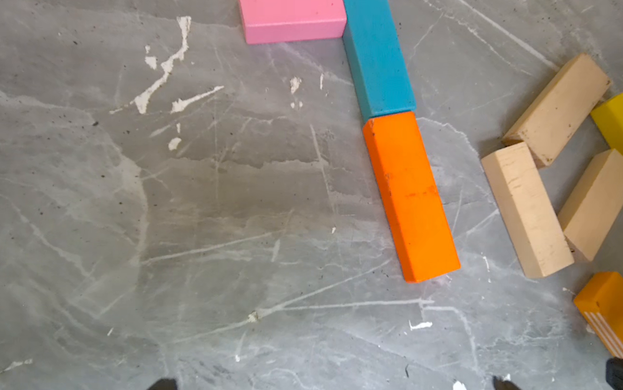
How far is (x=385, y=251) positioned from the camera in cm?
18.0

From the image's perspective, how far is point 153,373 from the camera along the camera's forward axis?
0.15 metres

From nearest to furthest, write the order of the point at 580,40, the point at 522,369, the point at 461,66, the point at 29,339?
the point at 29,339, the point at 522,369, the point at 461,66, the point at 580,40

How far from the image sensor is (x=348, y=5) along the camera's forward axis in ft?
0.65

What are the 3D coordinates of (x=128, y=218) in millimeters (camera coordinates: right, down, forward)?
(-90, 12, 164)

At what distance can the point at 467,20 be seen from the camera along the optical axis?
9.03 inches

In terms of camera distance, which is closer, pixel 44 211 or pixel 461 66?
pixel 44 211

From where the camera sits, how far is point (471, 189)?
0.653ft

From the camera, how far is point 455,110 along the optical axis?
0.21m

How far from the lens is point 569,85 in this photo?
0.21 meters

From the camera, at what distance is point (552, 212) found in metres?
0.19

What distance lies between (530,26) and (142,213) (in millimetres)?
288

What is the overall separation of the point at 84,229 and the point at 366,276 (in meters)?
0.14

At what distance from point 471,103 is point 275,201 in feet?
0.48

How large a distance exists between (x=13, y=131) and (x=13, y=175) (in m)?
0.02

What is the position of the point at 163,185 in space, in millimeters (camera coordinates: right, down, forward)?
(-76, -4, 171)

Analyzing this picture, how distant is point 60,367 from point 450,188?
21.8cm

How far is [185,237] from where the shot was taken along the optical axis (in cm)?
16.6

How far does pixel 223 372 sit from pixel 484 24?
0.27 meters

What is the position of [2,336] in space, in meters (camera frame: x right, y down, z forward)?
(-0.135, 0.058, 0.145)

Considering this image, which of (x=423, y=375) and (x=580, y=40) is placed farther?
(x=580, y=40)

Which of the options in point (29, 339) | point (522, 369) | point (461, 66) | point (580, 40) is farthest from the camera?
point (580, 40)
